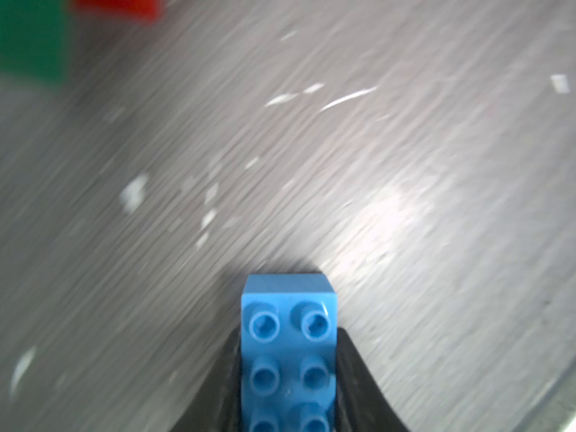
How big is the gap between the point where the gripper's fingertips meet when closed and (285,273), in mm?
26

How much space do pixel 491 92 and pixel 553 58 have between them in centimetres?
3.4

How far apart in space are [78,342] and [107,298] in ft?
0.059

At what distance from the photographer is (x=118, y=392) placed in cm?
9.2

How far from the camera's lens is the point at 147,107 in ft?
0.282

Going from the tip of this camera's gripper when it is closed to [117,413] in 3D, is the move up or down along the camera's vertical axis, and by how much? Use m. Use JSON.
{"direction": "down", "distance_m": 0.023}

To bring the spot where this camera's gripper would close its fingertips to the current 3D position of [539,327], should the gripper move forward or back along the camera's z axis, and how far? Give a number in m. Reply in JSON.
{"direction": "forward", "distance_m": 0.019}

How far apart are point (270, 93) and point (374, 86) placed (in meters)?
0.043

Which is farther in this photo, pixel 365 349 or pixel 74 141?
pixel 365 349

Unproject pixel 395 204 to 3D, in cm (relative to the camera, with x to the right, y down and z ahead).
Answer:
(4.5, -0.5, 10.2)

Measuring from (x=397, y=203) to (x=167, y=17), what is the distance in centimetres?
11.1

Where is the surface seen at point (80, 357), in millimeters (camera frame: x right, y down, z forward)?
(-77, 49, 90)

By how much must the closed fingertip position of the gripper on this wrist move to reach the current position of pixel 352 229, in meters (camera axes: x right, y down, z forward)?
(0.028, -0.042, 0.003)

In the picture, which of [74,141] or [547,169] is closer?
[74,141]

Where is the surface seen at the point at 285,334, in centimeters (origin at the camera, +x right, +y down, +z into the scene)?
(-0.1, 3.5, 7.8)

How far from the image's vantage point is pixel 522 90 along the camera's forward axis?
10.6cm

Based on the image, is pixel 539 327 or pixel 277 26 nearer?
pixel 277 26

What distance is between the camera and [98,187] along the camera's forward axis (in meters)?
0.086

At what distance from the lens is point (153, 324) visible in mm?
92

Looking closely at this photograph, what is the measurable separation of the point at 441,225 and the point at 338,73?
0.243ft

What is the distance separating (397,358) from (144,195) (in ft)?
0.398

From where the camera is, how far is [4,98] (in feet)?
0.262

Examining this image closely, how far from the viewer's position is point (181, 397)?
96 mm

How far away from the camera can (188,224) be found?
91 mm

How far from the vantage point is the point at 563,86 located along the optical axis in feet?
0.355
